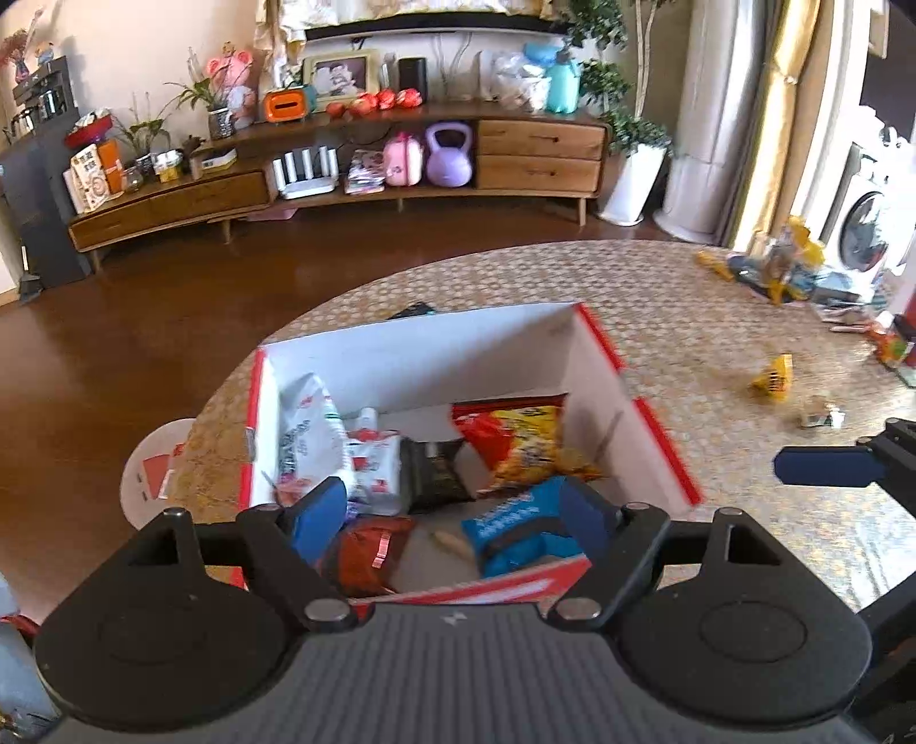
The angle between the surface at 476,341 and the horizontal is 86 degrees.
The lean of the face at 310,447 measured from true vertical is 73 degrees.
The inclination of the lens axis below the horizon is 46 degrees.
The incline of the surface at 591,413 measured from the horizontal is 89 degrees.
